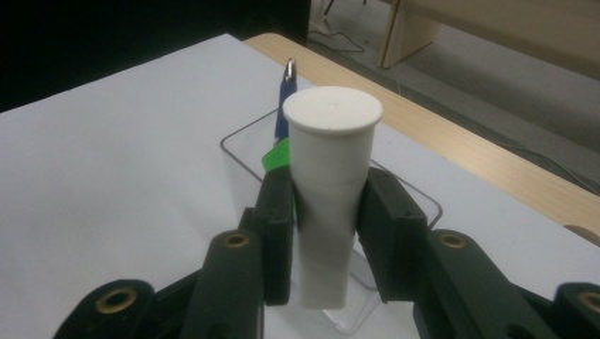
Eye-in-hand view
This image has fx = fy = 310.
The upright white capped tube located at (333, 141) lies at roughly 7.2 cm from the camera.
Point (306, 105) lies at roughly 7.8 cm from the camera.
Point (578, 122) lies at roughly 153.1 cm from the camera.
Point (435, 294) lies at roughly 6.4 cm from the camera.
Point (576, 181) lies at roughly 126.4 cm from the camera.
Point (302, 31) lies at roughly 132.7 cm from the camera.
